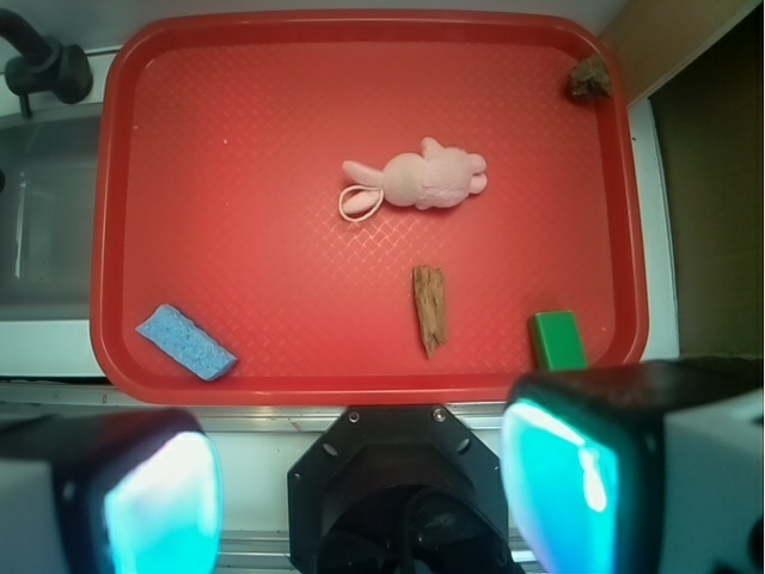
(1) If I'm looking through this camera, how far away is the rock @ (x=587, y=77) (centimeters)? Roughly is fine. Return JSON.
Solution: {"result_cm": 29}
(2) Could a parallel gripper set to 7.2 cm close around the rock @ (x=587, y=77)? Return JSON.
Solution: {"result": true}
